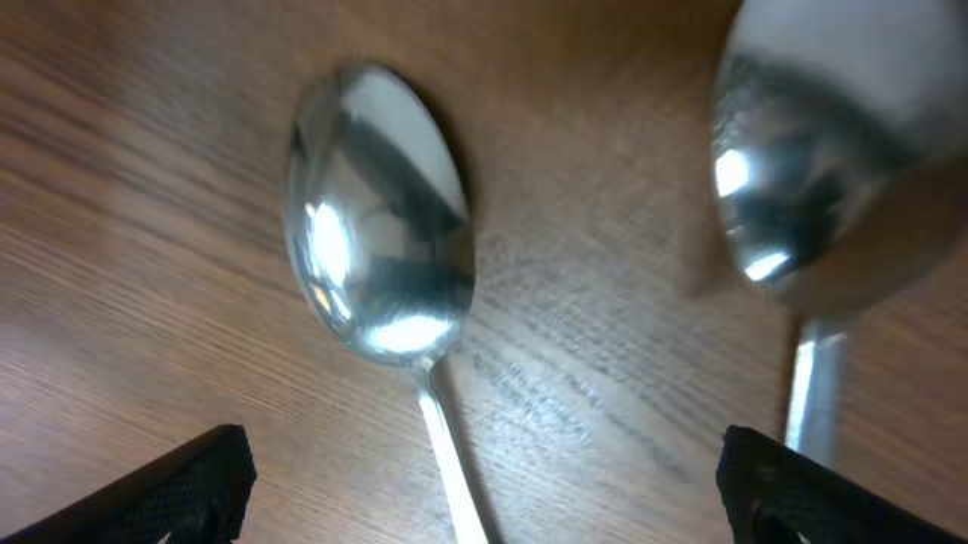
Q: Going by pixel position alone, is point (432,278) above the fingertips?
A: Yes.
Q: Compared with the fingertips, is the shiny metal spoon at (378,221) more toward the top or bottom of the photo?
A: Top.
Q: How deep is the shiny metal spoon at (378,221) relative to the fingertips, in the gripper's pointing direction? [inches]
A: 1.0 in.
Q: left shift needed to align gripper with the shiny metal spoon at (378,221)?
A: Yes.
